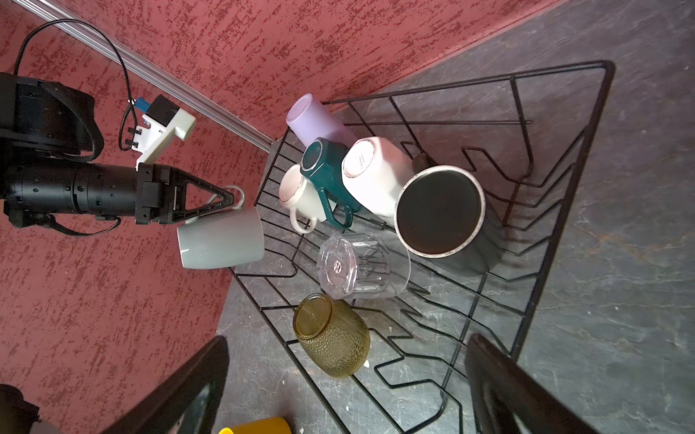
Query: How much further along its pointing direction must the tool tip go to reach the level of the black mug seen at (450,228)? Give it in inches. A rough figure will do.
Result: About 4 inches, forward only.
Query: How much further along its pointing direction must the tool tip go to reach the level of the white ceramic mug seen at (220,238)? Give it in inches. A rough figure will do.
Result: About 9 inches, forward only.
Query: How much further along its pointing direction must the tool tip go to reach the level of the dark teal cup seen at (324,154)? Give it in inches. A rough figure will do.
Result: About 11 inches, forward only.
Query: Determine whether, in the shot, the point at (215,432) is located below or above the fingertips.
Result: The point at (215,432) appears below the fingertips in the shot.
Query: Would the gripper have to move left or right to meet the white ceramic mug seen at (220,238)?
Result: I'm going with left.
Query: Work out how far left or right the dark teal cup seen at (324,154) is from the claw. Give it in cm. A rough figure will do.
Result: 2 centimetres to the left, more or less.
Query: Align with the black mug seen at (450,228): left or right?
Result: For the black mug seen at (450,228), it's right.
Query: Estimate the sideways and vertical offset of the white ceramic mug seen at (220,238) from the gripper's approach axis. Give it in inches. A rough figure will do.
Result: Move 6 inches to the left and 4 inches down.
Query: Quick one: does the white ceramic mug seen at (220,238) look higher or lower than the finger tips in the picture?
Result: The white ceramic mug seen at (220,238) is higher in the picture.
